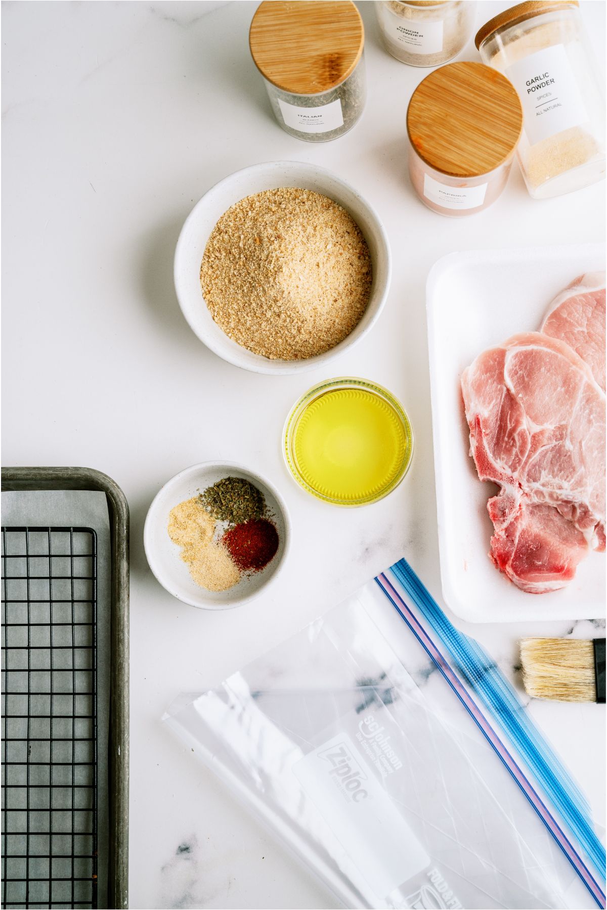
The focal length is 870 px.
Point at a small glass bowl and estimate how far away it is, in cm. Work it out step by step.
Position in the image: (303, 409)
Opposite edges: (290, 409), (407, 470)
Size in pixels = sqrt((407 - 290)^2 + (470 - 409)^2) = 132 px
True size ≈ 8.5 cm
Distance from the camera = focal length * true size / size in pixels = 870 * 8.5 / 132 = 56.0 cm
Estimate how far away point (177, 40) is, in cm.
58.9
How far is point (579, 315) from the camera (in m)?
0.554
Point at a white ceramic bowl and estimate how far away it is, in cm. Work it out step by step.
Position in the image: (233, 195)
Opposite edges: (180, 305), (370, 205)
Size in pixels = sqrt((370 - 180)^2 + (305 - 205)^2) = 215 px
True size ≈ 13.4 cm
Distance from the camera = focal length * true size / size in pixels = 870 * 13.4 / 215 = 54.2 cm
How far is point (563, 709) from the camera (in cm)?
55.7
